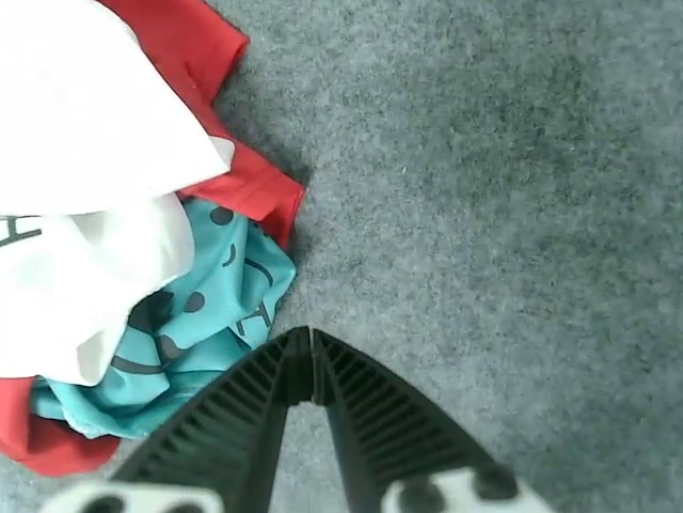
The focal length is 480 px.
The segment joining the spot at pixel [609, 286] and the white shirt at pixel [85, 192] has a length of 23.4 cm.
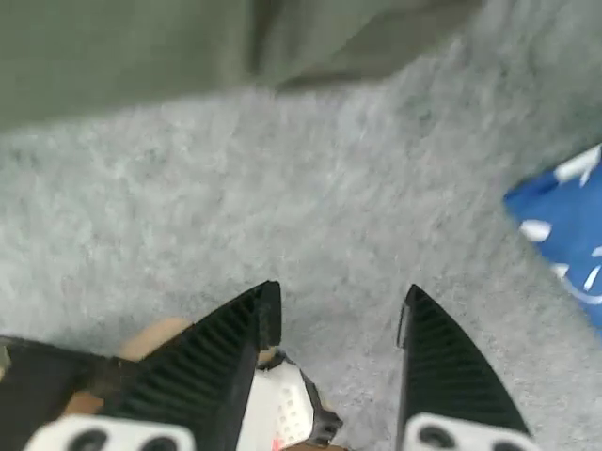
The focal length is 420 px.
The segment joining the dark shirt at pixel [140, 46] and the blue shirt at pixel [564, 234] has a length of 18.0 cm.
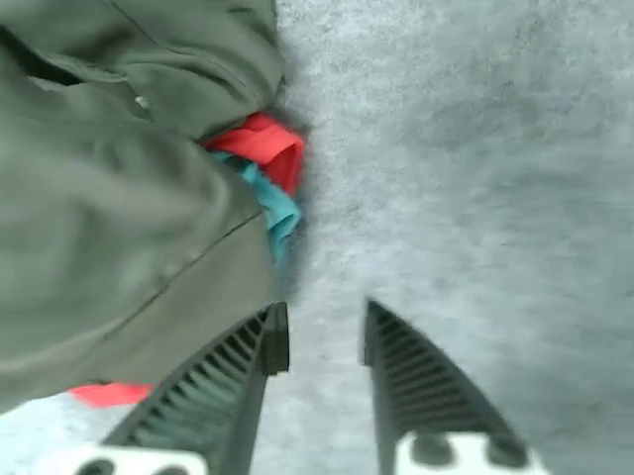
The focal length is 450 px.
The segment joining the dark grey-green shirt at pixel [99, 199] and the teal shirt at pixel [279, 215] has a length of 9.0 cm.
